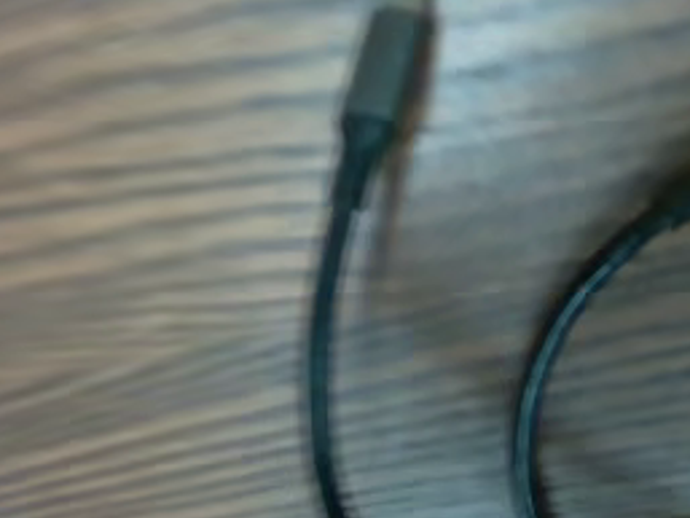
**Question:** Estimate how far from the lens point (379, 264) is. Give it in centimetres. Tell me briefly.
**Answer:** The z-distance from the camera to point (379, 264) is 17 centimetres.

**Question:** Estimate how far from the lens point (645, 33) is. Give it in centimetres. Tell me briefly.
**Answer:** The z-distance from the camera to point (645, 33) is 15 centimetres.

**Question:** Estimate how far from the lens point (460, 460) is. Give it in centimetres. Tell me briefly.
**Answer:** The z-distance from the camera to point (460, 460) is 18 centimetres.

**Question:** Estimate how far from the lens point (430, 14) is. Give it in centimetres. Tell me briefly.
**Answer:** The z-distance from the camera to point (430, 14) is 16 centimetres.

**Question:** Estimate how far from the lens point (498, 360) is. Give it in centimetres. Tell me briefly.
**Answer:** The z-distance from the camera to point (498, 360) is 17 centimetres.

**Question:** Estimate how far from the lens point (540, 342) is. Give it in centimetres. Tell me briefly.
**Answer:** The z-distance from the camera to point (540, 342) is 16 centimetres.

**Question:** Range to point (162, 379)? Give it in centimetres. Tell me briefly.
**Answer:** The camera sees point (162, 379) at a depth of 19 centimetres.

